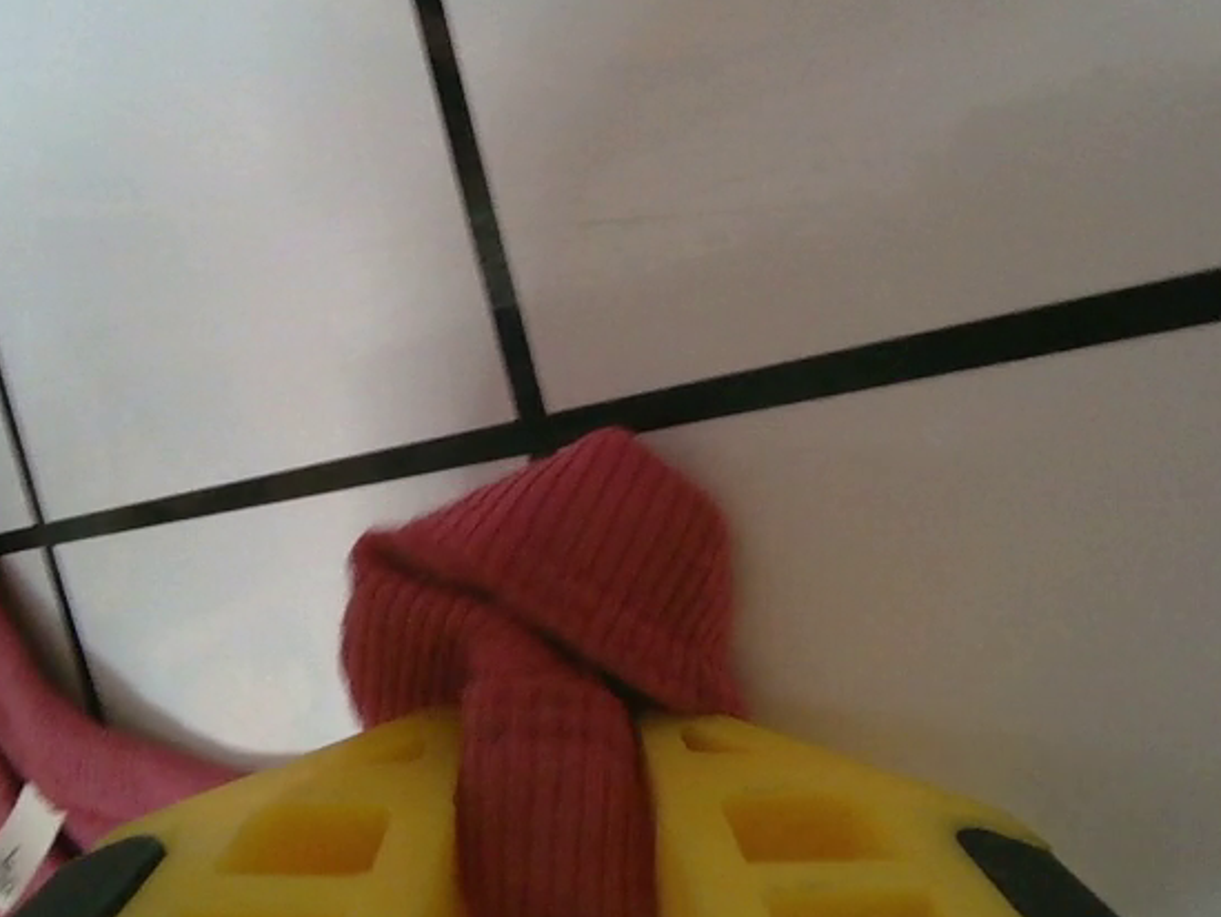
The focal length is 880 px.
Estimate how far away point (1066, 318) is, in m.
0.070
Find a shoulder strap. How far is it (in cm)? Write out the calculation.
Pixel: (547, 591)
Endpoints: (483, 487), (654, 872)
Size in the image = sqrt((654 - 483)^2 + (872 - 487)^2) = 421 px
Real size ≈ 3.9 cm
Depth = focal length * real size / size in the image = 880 * 3.9 / 421 = 8.2 cm
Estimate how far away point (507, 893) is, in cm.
7.4
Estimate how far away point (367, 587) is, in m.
0.095
